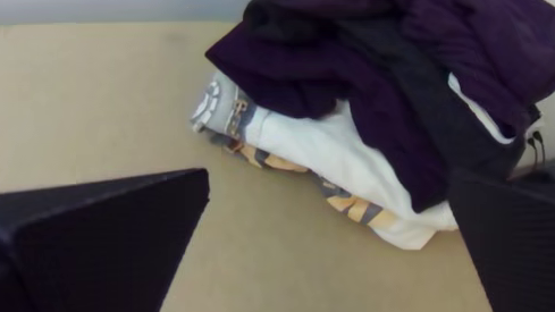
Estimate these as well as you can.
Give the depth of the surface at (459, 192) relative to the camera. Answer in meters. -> 0.099
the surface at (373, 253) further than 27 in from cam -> Nope.
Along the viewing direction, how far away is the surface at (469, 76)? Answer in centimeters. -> 24.9
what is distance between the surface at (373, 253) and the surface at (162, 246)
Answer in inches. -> 11.3
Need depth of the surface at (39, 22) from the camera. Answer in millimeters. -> 510
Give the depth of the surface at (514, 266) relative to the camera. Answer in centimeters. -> 7.1
